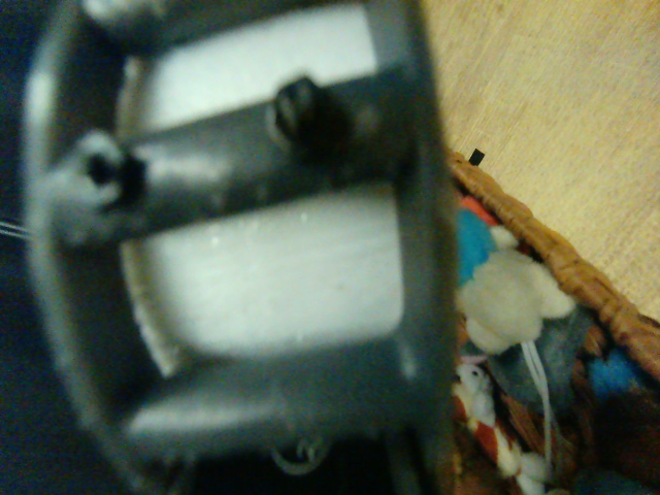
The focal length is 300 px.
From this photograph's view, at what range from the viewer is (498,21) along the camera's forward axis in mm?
227

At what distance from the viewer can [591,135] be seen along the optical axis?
0.153 meters

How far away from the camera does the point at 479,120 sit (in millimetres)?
233

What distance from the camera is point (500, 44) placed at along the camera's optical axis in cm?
22.3

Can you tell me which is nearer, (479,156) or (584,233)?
(584,233)

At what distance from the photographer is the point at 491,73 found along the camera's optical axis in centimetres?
22.8

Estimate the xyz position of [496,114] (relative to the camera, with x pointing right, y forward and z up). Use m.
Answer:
(0.149, 0.217, 0.086)

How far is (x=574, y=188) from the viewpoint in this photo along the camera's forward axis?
0.515ft

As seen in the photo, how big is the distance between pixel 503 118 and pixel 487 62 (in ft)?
0.199

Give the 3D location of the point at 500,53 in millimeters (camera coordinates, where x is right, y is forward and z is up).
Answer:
(157, 222, 138)

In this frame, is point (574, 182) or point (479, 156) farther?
point (479, 156)

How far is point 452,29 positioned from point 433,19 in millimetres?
48

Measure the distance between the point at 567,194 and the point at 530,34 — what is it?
127 millimetres

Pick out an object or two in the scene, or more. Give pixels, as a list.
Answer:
- blue toy (474,242)
- cream toy (512,293)

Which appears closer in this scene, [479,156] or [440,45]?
[479,156]

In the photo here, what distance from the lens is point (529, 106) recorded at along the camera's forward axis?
192mm

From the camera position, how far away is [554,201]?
0.548ft
